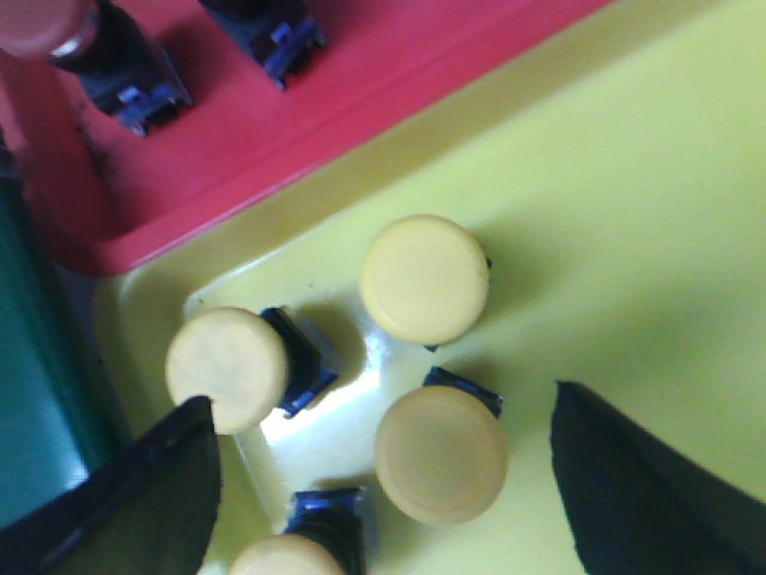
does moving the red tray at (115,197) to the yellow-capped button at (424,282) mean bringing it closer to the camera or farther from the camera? Closer
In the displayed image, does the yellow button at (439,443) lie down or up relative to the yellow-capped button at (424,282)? Down
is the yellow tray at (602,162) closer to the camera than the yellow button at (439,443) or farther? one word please Farther
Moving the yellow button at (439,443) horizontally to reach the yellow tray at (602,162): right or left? Right
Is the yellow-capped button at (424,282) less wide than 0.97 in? No
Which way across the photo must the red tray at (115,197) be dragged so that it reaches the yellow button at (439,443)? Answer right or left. Right
